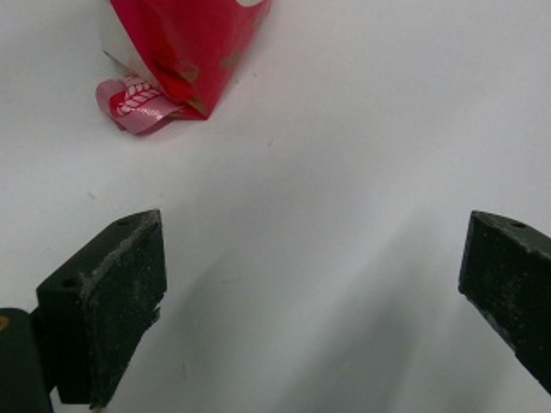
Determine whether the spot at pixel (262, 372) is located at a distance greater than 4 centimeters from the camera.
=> yes
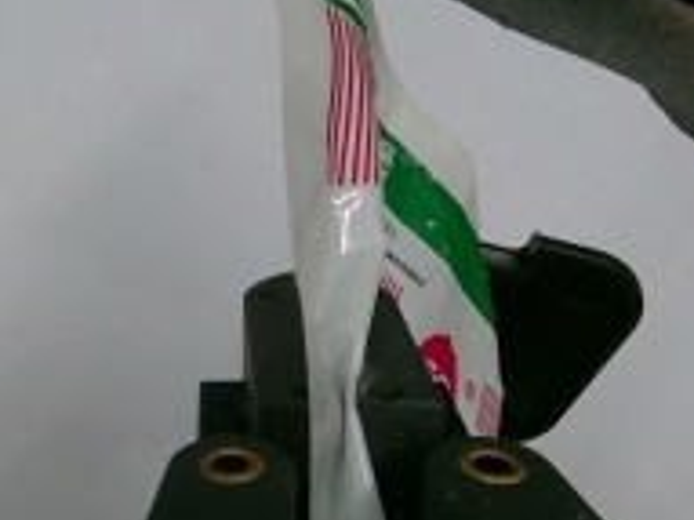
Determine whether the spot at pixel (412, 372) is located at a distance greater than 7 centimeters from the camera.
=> yes
